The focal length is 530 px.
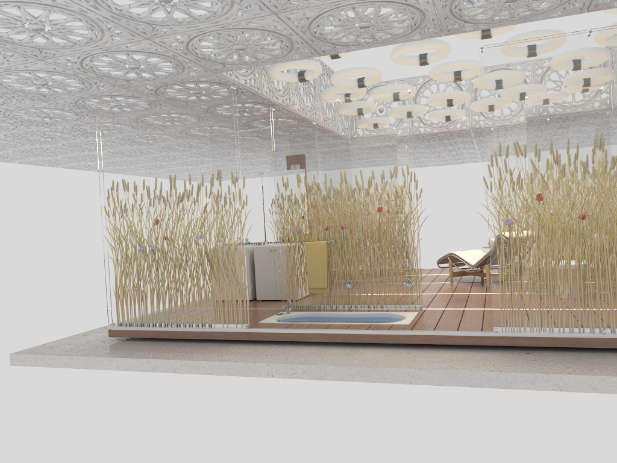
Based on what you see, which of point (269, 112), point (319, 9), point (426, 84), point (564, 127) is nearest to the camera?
point (319, 9)

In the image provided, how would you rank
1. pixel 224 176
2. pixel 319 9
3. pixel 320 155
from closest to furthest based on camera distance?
1. pixel 319 9
2. pixel 224 176
3. pixel 320 155

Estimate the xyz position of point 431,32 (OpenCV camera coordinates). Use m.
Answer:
(1.14, -1.84, 4.93)

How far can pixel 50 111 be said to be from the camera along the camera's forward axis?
719cm

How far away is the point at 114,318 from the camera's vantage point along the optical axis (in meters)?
6.27

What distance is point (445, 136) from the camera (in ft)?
37.9

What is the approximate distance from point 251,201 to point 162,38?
12.7ft

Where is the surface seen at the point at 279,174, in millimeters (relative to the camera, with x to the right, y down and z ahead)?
(-368, -732, 6865)

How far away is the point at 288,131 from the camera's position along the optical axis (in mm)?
6808

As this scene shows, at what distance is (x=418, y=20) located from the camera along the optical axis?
15.2ft

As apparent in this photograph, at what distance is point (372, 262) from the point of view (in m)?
6.51

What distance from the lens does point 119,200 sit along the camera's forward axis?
619cm

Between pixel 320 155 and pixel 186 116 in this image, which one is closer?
pixel 186 116

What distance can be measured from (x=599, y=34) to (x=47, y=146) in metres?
9.10

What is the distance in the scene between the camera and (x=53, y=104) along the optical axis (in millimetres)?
6838

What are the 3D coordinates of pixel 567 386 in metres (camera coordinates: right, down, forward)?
(1.98, 1.18, 4.07)

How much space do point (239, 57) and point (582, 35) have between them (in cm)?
313

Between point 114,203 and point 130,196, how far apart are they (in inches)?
9.6

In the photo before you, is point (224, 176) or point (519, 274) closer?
point (519, 274)

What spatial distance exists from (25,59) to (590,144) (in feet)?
17.0

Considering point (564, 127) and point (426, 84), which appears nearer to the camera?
point (564, 127)

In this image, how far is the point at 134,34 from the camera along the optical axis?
458cm

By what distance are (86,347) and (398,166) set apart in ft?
13.6
